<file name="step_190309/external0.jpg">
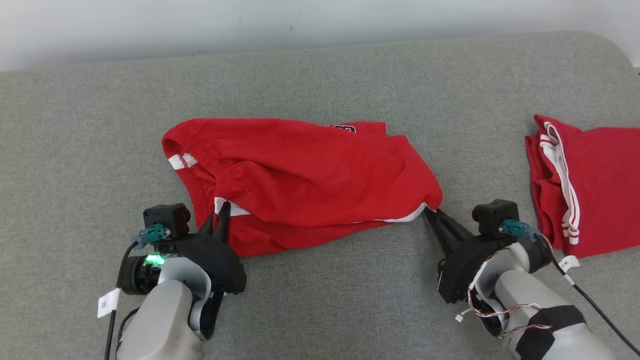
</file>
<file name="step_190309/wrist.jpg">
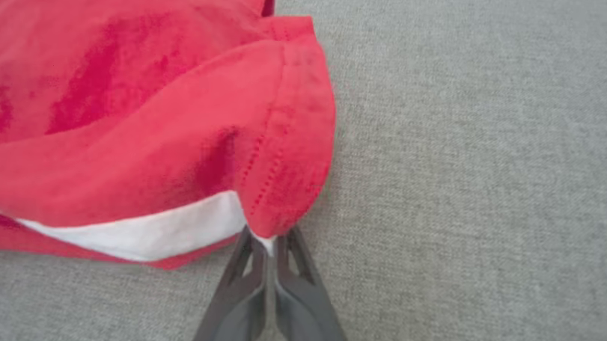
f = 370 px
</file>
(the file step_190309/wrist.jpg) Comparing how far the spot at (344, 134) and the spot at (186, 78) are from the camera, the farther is the spot at (344, 134).
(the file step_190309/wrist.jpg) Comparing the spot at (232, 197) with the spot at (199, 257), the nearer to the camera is the spot at (232, 197).
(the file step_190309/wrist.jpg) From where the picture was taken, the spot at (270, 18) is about 169 mm away.
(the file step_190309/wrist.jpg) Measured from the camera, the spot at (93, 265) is 117 mm away.
